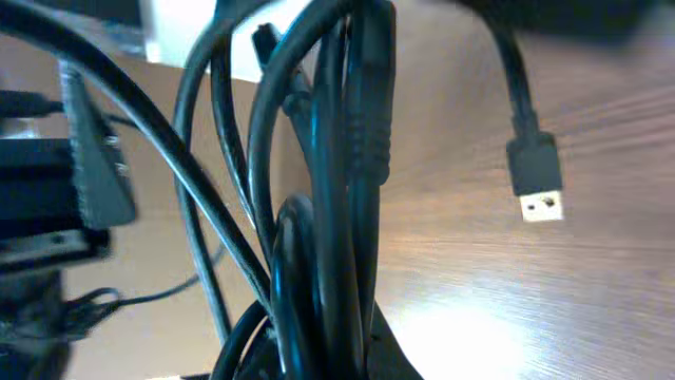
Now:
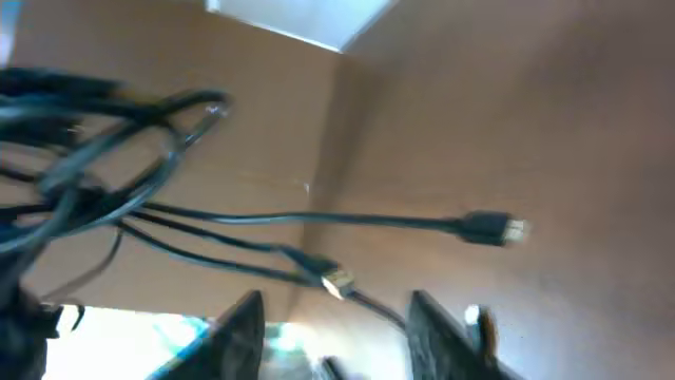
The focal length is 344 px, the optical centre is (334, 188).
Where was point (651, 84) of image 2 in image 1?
[547, 41]
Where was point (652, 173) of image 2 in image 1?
[566, 106]
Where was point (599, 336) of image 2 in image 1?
[562, 252]
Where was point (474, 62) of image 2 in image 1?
[407, 62]
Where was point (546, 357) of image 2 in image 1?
[525, 289]
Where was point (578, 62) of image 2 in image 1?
[491, 39]
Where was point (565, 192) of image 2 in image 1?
[506, 143]
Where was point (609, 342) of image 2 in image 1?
[570, 254]
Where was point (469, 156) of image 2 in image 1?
[420, 140]
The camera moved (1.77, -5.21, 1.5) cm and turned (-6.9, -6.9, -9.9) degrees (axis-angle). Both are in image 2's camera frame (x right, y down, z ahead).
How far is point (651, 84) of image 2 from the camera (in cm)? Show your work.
Match in image 1: (547, 41)
Lens distortion: small
Without the rotation = (547, 41) rotated by (6.9, 6.9, 9.9) degrees = (655, 22)
Parallax in y = 22 − 84 = -62 px
Pixels from centre = 22 − 188 = -166 px
Depth = (focal length × move down − pixels from centre × move ahead) / parallax = (344 × (-5.21) − (-166) × 1.5) / (-62) = (-1792.24 − (-249)) / (-62) = -1543.24 / (-62) = 24.9 cm
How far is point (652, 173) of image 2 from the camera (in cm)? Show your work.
Match in image 1: (566, 106)
Lens distortion: small
Without the rotation = (566, 106) rotated by (6.9, 6.9, 9.9) degrees = (657, 101)
Parallax in y = 101 − 173 = -72 px
Pixels from centre = 101 − 188 = -87 px
Depth = (focal length × move down − pixels from centre × move ahead) / parallax = (344 × (-5.21) − (-87) × 1.5) / (-72) = (-1792.24 − (-130.5)) / (-72) = -1661.74 / (-72) = 23.1 cm
